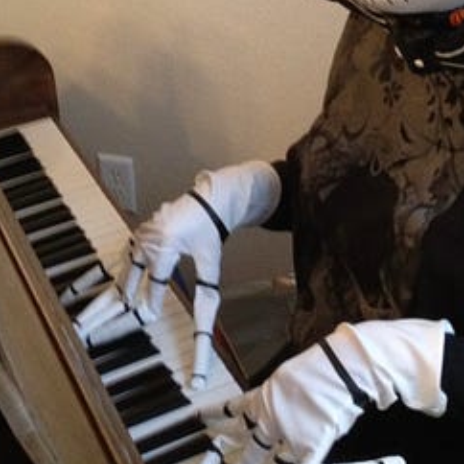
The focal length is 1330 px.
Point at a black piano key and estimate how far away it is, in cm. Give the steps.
Location: (169, 434)
Opposite edges: (139, 447), (202, 422)
Size in the image = √((202 - 139)² + (447 - 422)²) = 68 px
Actual size ≈ 6.4 cm
Distance = focal length · actual size / size in the image = 1330 · 6.4 / 68 = 125.2 cm
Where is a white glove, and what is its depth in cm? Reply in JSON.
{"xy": [311, 426], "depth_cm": 113.0}
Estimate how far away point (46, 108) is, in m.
1.752
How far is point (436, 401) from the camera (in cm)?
113.3
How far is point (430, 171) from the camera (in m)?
1.250
